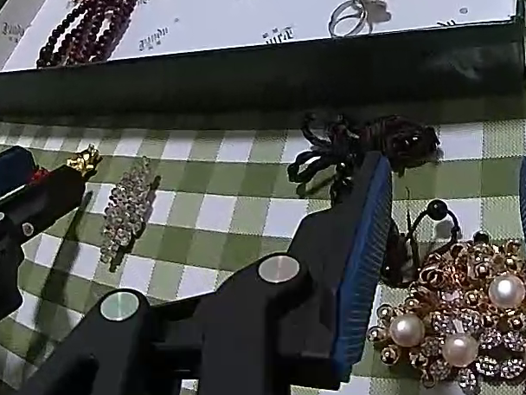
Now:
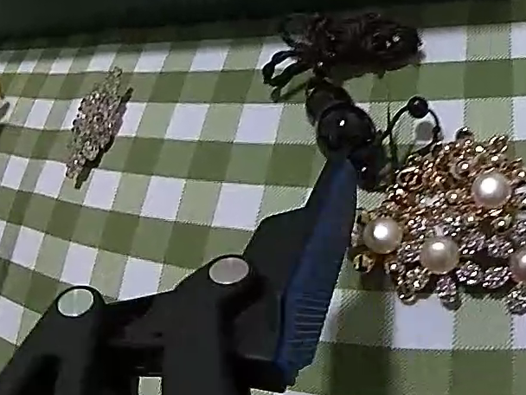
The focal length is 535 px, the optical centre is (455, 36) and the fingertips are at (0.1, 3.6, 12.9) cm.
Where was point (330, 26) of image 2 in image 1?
[352, 127]
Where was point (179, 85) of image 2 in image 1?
[206, 175]
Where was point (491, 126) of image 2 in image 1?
[507, 228]
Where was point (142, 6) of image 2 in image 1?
[166, 96]
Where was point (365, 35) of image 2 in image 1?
[385, 136]
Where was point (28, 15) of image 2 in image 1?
[53, 95]
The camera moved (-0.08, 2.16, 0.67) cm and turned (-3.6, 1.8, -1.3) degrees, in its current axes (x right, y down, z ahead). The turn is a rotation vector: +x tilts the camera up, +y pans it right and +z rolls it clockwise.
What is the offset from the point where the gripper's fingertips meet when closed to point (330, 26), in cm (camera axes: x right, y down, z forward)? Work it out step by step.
In image 1: (352, 127)
Lens distortion: small
Corrected for the turn = (352, 127) rotated by (3.6, -1.8, 1.3) degrees = (334, 91)
Parallax in y = 91 - 26 = 65 px
Pixels from centre = 91 - 36 = 55 px
Depth = (focal length * move down - pixels from centre * move ahead) / parallax = (535 * 2.16 - 55 * 0.67) / 65 = (1155.6 - 36.85) / 65 = 1118.75 / 65 = 17.2 cm
Right of the camera = (x - centre x) * depth / focal length = (330 - 455) * 17.2 / 535 = -4.0 cm
Down from the camera = (y - centre y) * depth / focal length = (26 - 36) * 17.2 / 535 = -0.3 cm
Offset = (right, down, depth) - fingertips = (-4.0, -0.3, 17.2) - (0.1, 3.6, 12.9) = (-4.1, -3.9, 4.3) cm
Between the fingers? no
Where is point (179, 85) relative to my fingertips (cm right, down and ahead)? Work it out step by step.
In image 1: (206, 175)
Lens distortion: too large to triangulate
Estimated depth: about 17.7 cm
Right of the camera: about -10.1 cm
Down from the camera: about 1.8 cm
Offset = (right, down, depth) - fingertips = (-10.1, 1.8, 17.7) - (0.1, 3.6, 12.9) = (-10.2, -1.8, 4.8) cm
Between the fingers? no
